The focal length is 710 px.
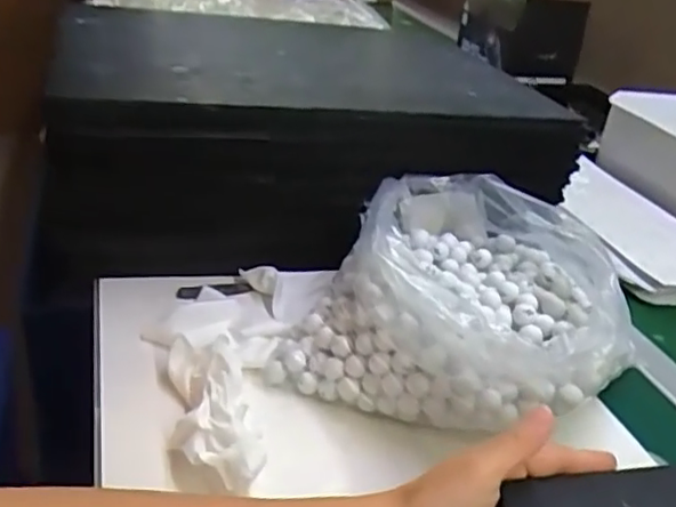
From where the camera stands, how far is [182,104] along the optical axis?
21.25 inches

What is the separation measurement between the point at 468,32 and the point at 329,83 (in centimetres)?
81.0

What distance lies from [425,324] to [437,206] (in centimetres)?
19.8

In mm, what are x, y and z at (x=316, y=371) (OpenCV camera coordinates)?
(-15, 85, 512)

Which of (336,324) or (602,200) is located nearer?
(336,324)

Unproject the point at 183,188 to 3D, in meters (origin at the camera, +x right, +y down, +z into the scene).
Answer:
(-0.142, -0.059, 0.644)

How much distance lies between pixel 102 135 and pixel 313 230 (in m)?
0.219

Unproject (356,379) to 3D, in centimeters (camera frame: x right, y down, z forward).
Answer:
(1.3, 8.9, 50.0)

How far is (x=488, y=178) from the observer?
61.8 cm

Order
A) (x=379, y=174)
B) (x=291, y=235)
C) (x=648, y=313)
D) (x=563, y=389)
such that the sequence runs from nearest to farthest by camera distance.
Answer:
1. (x=563, y=389)
2. (x=379, y=174)
3. (x=291, y=235)
4. (x=648, y=313)

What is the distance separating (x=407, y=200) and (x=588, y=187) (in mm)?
441

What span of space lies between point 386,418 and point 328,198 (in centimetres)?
22.0

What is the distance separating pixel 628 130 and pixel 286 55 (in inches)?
20.49

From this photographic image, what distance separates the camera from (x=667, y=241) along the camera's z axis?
2.678ft

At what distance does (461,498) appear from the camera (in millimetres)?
355

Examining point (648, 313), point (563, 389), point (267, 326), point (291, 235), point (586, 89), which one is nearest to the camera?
point (563, 389)

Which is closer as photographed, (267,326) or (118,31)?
(267,326)

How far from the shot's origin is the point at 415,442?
19.10 inches

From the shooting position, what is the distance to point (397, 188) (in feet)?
1.991

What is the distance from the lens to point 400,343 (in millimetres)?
472

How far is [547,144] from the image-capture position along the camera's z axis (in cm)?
66.0

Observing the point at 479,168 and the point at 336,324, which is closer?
the point at 336,324

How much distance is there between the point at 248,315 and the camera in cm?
56.8
